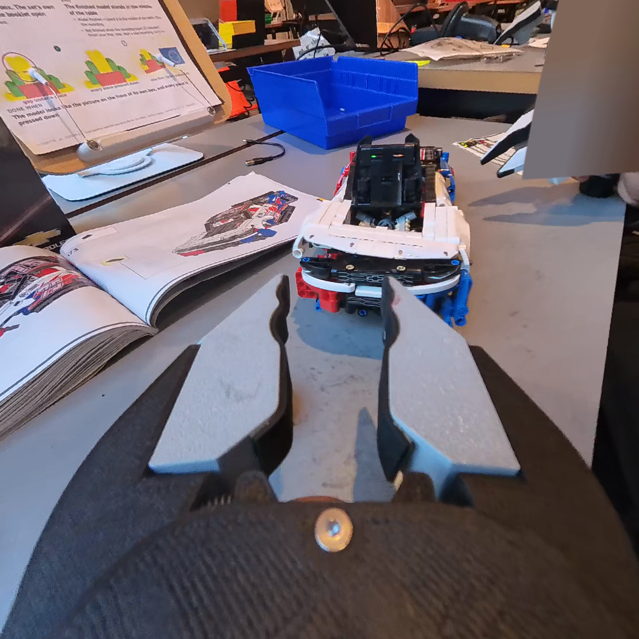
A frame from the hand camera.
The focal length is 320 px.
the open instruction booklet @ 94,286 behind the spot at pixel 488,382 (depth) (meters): 0.21
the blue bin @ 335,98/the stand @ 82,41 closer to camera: stand
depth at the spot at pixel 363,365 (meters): 0.22
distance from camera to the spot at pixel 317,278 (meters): 0.21
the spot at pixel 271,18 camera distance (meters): 4.68
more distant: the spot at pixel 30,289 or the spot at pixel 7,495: spot at pixel 30,289
